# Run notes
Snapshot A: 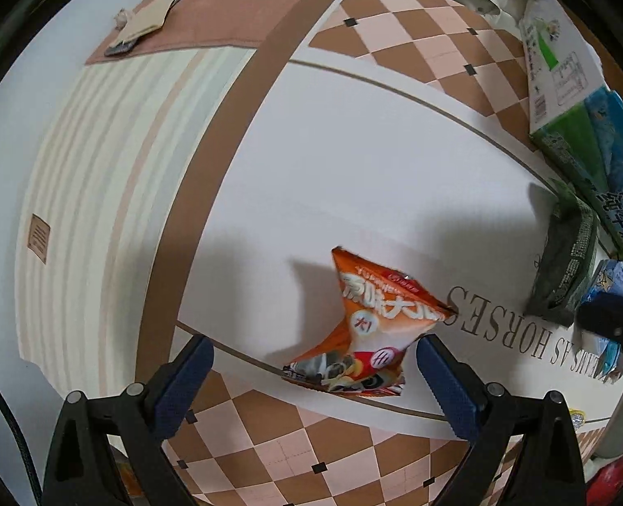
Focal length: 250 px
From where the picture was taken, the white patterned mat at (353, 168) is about 0.133 m away.
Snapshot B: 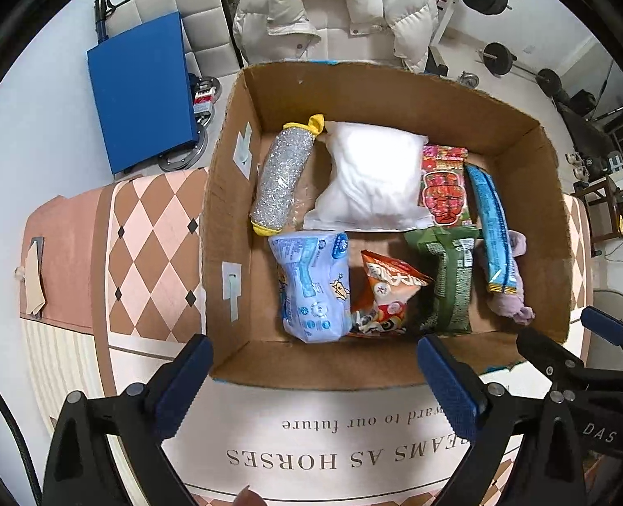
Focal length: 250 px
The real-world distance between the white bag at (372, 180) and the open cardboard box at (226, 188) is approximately 0.117 m.
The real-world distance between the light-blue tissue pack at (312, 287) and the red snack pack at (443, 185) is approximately 0.165 m.
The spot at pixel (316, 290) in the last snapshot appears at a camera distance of 0.190 m.
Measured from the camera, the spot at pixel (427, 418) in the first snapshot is 0.130 m away.
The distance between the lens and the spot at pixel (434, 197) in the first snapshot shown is 0.131 m.
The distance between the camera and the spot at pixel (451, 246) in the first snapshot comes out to 0.129 m.
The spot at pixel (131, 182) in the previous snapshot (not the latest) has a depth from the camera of 0.146 m.
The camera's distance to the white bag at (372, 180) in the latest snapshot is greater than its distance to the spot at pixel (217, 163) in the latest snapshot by 0.043 m.
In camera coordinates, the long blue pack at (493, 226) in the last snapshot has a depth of 0.202 m.
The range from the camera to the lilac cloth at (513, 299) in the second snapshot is 0.197 m.
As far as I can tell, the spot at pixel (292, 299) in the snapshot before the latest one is 0.134 m from the camera.
